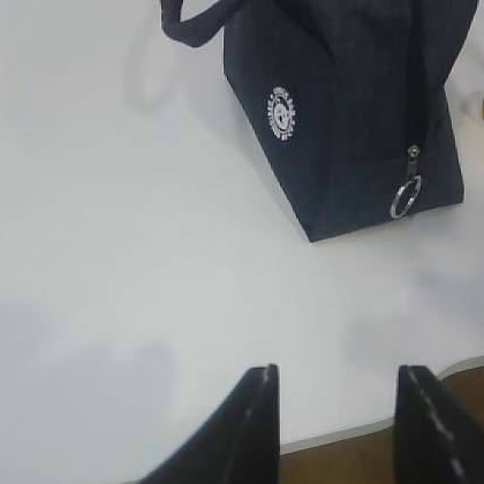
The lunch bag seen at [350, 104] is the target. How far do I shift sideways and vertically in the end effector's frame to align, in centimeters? right by 0.9 centimeters, up by 3.9 centimeters
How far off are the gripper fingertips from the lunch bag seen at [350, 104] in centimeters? 22.5 centimeters
